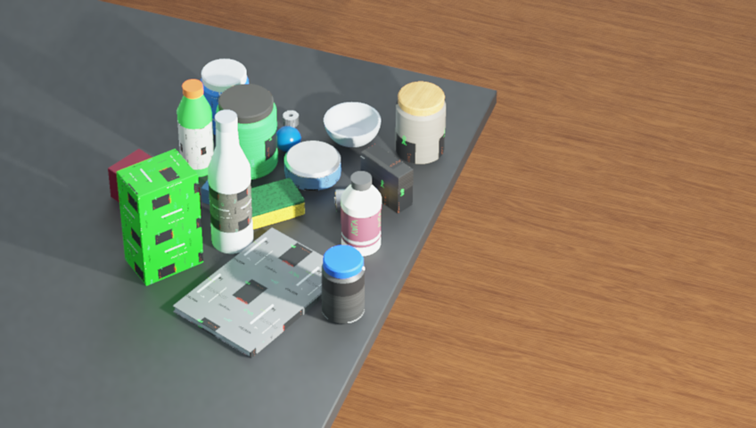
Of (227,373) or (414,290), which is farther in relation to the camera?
(414,290)

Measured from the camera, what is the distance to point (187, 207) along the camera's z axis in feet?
9.52

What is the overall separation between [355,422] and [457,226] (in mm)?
549

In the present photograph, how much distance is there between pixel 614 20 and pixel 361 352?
1826 mm

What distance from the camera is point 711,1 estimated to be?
4.54m

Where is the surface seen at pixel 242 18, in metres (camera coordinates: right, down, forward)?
(-0.295, -0.425, 4.481)

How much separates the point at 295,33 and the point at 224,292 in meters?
1.60

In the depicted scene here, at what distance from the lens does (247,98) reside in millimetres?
3075

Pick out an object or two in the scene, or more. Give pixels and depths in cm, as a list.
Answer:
- bottle [229,189]: 292.0 cm
- bowl [352,124]: 321.6 cm

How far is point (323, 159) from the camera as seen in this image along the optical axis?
310.8cm

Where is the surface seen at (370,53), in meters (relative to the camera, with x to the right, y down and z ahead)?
(-0.016, -0.342, 4.392)

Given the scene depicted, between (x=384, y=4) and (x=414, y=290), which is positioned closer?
(x=414, y=290)

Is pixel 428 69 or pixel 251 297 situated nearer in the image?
pixel 251 297

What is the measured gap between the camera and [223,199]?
2933mm

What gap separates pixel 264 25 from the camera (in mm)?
4462

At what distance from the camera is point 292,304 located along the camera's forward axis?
290.6cm

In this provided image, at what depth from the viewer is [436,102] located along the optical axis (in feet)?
10.15

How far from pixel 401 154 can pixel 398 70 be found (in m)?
0.23
